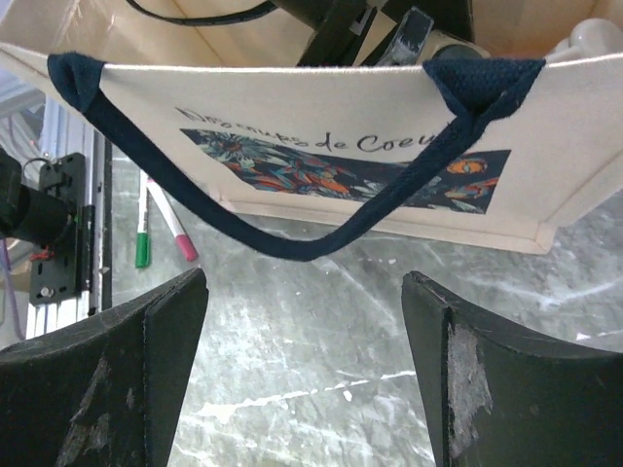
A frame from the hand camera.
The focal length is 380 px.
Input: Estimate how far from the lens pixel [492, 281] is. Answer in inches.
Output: 13.3 in
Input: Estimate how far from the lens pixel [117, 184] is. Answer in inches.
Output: 19.4 in
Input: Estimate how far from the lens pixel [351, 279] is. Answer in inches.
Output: 14.7 in
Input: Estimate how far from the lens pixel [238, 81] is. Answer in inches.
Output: 6.6 in
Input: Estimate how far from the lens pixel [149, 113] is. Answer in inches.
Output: 9.3 in
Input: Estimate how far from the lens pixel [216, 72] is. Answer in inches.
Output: 6.4 in
